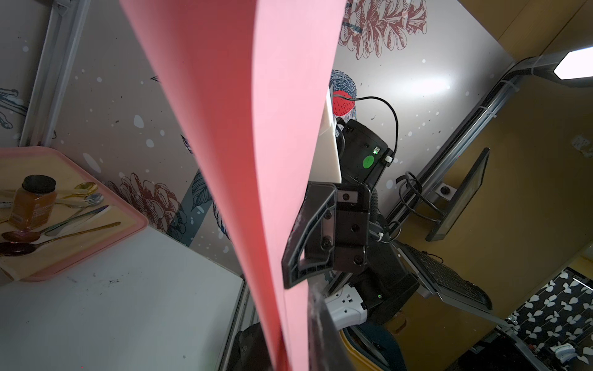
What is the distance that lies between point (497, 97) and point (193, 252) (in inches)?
37.42

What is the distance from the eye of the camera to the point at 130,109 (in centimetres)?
59.2

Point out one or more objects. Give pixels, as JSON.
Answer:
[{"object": "paper", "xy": [240, 128]}]

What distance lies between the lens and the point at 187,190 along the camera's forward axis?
2.171 feet

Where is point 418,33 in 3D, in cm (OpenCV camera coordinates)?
(31.9, -35.7, 53.5)

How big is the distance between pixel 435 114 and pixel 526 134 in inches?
12.95

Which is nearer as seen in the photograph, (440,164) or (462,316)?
(440,164)

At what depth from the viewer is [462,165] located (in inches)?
25.07

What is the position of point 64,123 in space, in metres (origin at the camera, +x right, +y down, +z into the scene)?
(-0.675, -0.159, 0.606)

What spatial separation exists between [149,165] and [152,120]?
129 mm

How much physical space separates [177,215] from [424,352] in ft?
3.60

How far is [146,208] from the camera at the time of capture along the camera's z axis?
0.68m

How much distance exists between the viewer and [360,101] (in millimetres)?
585

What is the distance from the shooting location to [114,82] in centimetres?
57.2

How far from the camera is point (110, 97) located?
0.58m

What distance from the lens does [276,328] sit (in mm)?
68

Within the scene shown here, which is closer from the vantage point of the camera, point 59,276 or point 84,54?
point 59,276

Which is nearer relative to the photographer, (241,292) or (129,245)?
(129,245)
